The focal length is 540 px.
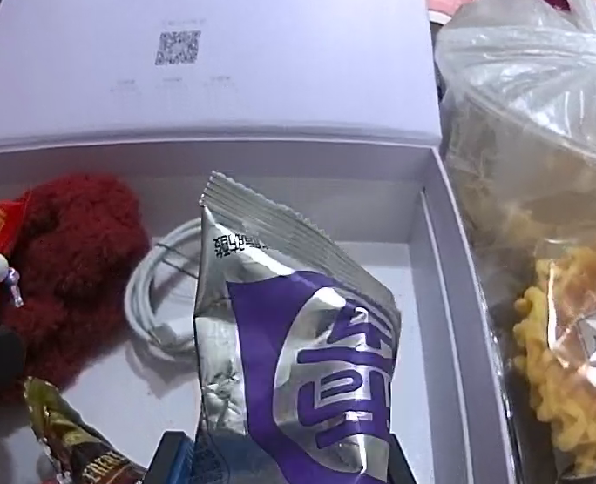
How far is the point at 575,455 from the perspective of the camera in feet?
0.49

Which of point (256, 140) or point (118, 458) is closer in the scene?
point (118, 458)

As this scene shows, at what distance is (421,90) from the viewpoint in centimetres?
21.4

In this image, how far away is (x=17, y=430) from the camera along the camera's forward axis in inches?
6.82

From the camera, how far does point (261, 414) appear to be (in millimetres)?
98

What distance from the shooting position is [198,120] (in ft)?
0.69

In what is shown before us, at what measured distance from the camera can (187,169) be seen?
0.721ft

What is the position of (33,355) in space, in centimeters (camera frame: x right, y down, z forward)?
(-9.4, 3.9, 17.2)

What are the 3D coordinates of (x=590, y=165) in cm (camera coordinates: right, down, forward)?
(10.2, -2.9, 16.7)

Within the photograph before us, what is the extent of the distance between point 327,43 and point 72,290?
145 mm

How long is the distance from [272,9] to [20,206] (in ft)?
0.45

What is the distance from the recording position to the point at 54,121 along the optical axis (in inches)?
8.46

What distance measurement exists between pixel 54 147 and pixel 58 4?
0.288ft

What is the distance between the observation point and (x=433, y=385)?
0.605 ft

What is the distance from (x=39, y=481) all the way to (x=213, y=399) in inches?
4.18

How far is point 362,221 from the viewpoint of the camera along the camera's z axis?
0.772ft

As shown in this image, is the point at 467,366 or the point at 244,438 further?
the point at 467,366

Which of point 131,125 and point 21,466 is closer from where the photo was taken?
point 21,466

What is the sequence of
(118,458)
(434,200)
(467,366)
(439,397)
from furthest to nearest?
(434,200), (439,397), (467,366), (118,458)

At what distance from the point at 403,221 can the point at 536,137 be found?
0.249ft

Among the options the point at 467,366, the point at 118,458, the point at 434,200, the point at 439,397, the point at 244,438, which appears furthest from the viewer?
the point at 434,200

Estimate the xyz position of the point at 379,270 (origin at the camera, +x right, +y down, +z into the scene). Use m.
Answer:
(0.035, 0.012, 0.232)

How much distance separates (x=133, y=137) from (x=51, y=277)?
0.223 ft
